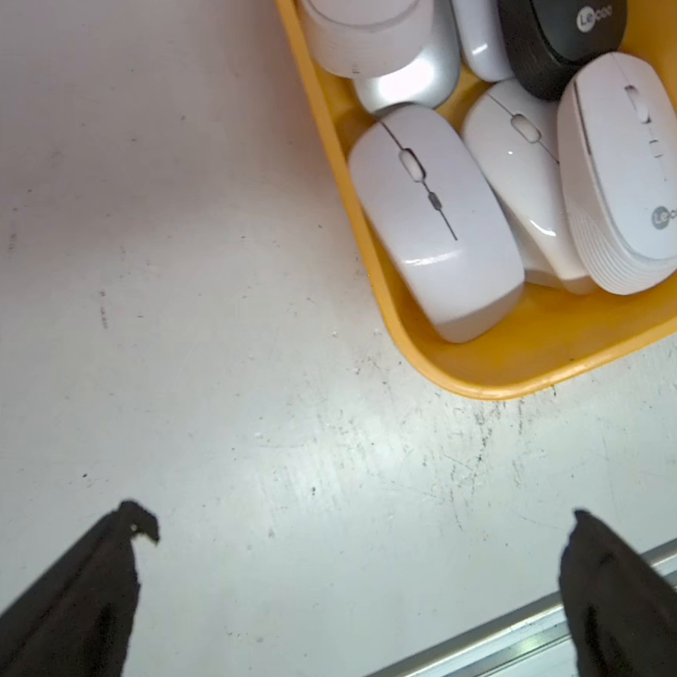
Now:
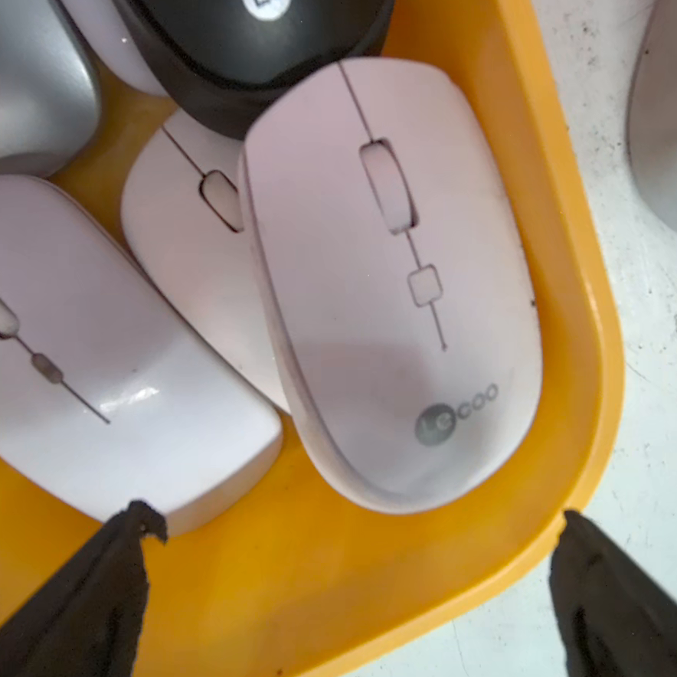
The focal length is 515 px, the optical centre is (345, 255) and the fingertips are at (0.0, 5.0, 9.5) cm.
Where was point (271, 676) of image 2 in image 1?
[566, 361]
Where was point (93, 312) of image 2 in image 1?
[457, 176]
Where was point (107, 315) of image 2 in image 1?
[464, 178]
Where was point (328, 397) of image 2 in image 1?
[612, 195]
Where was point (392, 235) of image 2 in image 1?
[642, 124]
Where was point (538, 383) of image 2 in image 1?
out of view
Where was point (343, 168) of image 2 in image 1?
[618, 94]
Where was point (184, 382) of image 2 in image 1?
[492, 226]
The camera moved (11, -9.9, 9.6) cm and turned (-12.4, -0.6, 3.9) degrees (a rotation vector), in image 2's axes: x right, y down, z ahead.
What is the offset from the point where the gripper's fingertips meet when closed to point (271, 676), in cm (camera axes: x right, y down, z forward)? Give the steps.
In image 1: (566, 361)
Lens distortion: small
Without the rotation = (566, 361) rotated by (12.4, 0.6, -3.9) degrees = (571, 233)
Disparity in y = 233 − 676 = -443 px
Pixels from centre = 233 − 255 = -22 px
Depth = (focal length × move down − pixels from centre × move ahead) / disparity = (515 × (-9.9) − (-22) × 9.6) / (-443) = (-5098.5 − (-211.2)) / (-443) = -4887.3 / (-443) = 11.0 cm
Right of the camera ≈ -1.6 cm
Down from the camera ≈ 8.4 cm
From the fingertips = (right, down, depth) − fingertips = (-1.6, 8.4, 11.0) − (0.0, 5.0, 9.5) = (-1.6, 3.4, 1.5) cm
Is that point where the fingertips would close? no
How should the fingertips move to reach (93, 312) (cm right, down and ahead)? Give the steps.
In image 1: (457, 176)
Lens distortion: small
Without the rotation = (457, 176) rotated by (12.4, 0.6, -3.9) degrees = (460, 47)
Disparity in x = 460 − 93 = 367 px
Pixels from centre = 460 − 345 = 115 px
Depth = (focal length × move right − pixels from centre × move ahead) / disparity = (515 × 11 − 115 × 9.6) / 367 = (5665 − 1104) / 367 = 4561 / 367 = 12.4 cm
Right of the camera = (x − centre x) × depth / focal length = (93 − 345) × 12.4 / 515 = -6.1 cm
Down from the camera = (y − centre y) × depth / focal length = (312 − 255) × 12.4 / 515 = 1.4 cm
From the fingertips = (right, down, depth) − fingertips = (-6.1, 1.4, 12.4) − (0.0, 5.0, 9.5) = (-6.1, -3.6, 2.9) cm
Is that point where the fingertips would close? no
